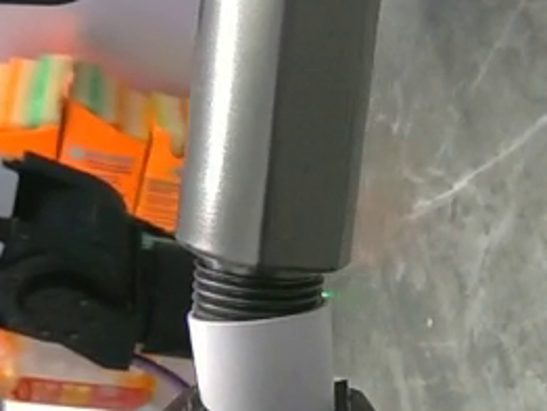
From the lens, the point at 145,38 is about 68.6cm away.
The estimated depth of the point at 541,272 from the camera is 22.4cm.
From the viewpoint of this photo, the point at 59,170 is 42.1cm away.
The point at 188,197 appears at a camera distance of 12.3cm.
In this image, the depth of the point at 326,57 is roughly 11.7cm.
